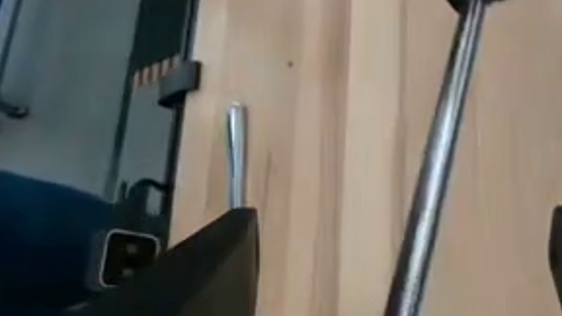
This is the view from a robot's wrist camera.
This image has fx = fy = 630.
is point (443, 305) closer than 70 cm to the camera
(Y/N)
Y
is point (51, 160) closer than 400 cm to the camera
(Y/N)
Y
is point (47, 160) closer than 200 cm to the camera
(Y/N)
N
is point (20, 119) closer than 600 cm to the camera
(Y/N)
Y
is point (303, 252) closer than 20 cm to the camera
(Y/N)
N
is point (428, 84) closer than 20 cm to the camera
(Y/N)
N
